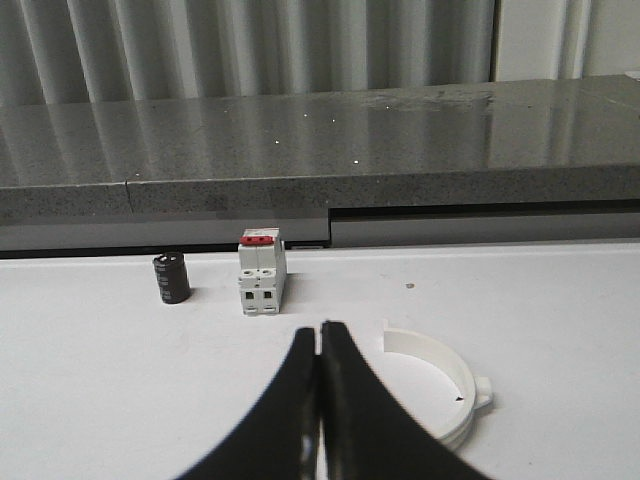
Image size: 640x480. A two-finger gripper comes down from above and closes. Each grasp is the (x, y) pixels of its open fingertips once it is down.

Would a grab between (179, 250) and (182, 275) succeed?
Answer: No

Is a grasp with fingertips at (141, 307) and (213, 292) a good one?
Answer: No

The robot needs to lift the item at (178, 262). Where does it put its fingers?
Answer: [[137, 292], [208, 276]]

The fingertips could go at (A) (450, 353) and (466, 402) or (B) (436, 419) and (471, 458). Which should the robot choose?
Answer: B

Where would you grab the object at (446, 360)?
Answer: [[433, 375], [471, 367]]

